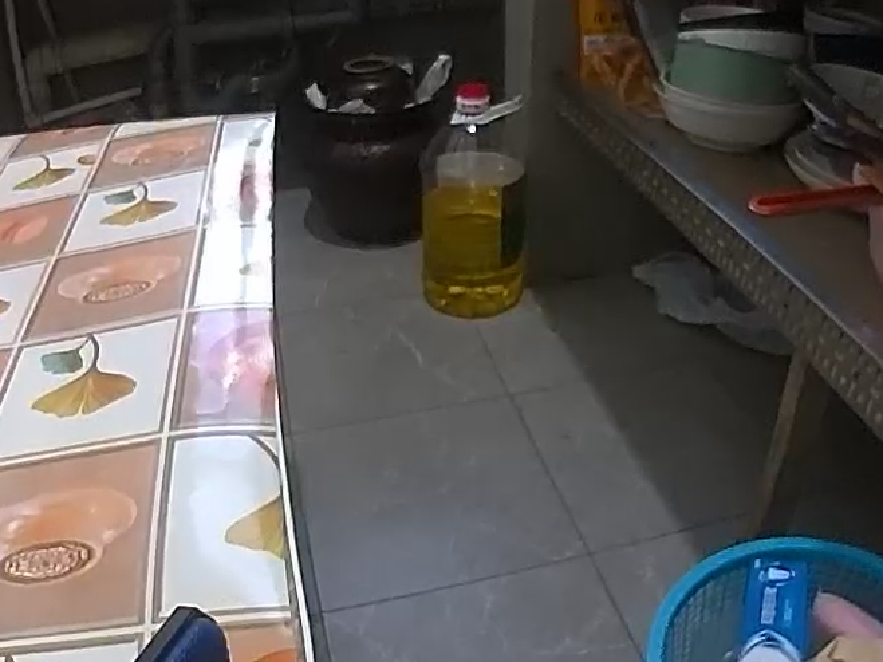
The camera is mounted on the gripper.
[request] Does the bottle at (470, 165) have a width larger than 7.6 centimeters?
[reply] yes
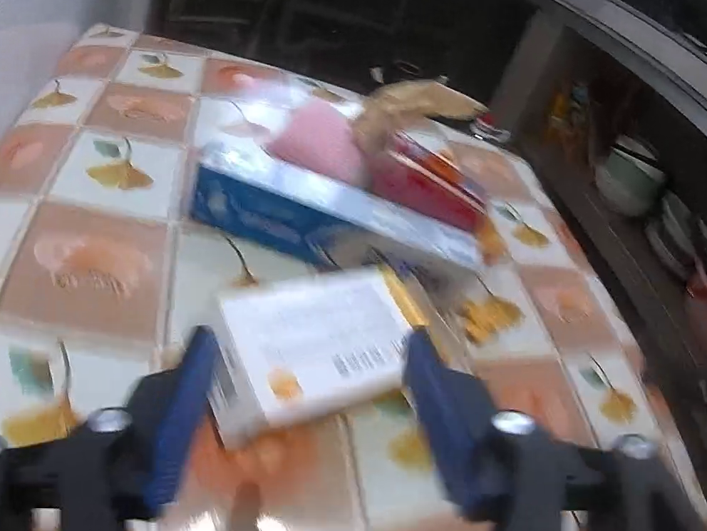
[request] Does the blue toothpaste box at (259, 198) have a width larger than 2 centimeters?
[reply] yes
